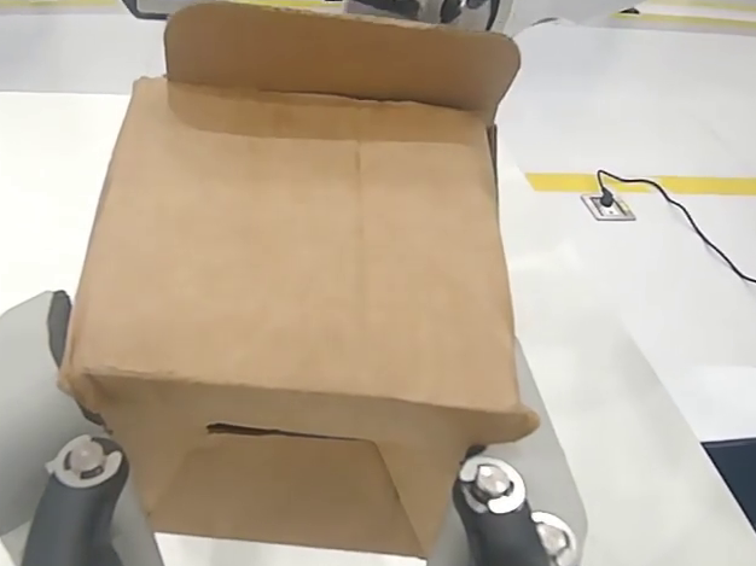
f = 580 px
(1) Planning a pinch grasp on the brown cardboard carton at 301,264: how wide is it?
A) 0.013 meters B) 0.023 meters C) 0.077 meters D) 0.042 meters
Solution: C) 0.077 meters
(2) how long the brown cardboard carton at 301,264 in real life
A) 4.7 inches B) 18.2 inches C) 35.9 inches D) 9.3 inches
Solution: A) 4.7 inches
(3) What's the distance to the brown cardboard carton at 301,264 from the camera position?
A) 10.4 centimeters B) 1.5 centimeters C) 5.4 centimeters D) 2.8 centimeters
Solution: A) 10.4 centimeters
